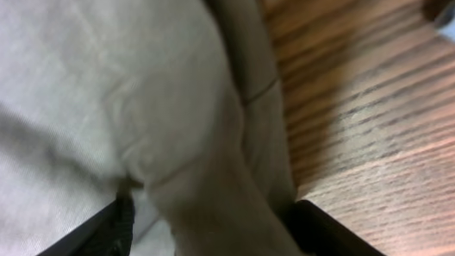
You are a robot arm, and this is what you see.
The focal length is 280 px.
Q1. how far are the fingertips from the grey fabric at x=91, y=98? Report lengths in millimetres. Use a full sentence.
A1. Distance from the claw tips to the grey fabric at x=91, y=98 is estimated at 54 mm.

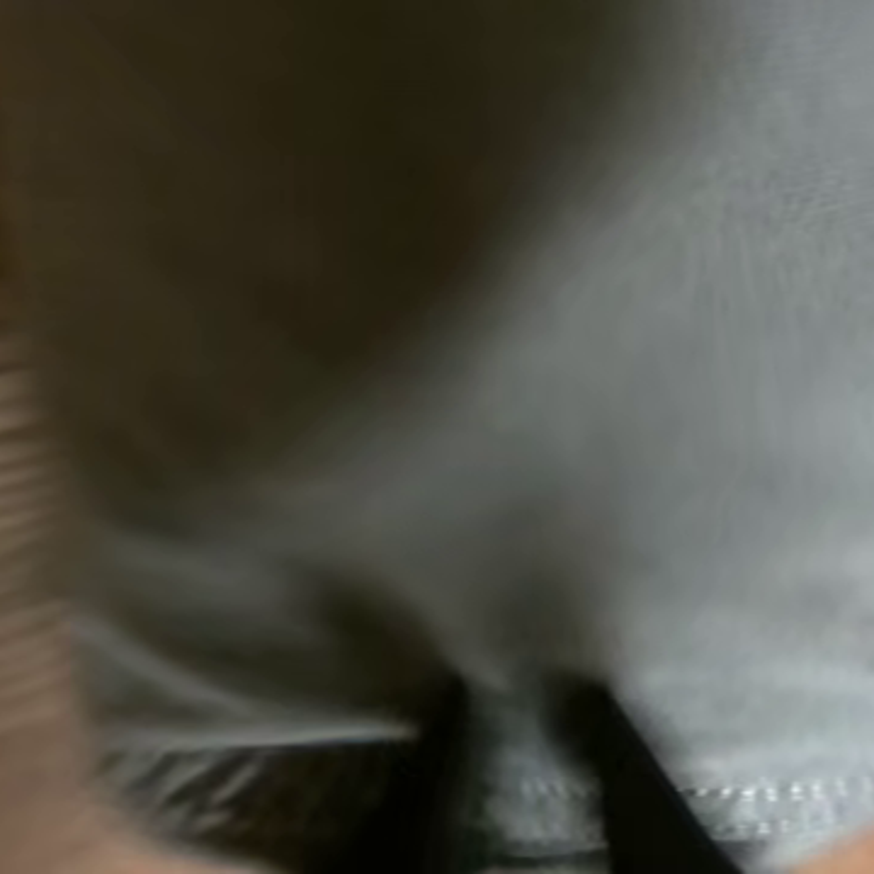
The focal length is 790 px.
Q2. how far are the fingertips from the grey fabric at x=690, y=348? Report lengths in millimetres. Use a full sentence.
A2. Distance from the claw tips to the grey fabric is estimated at 56 mm.

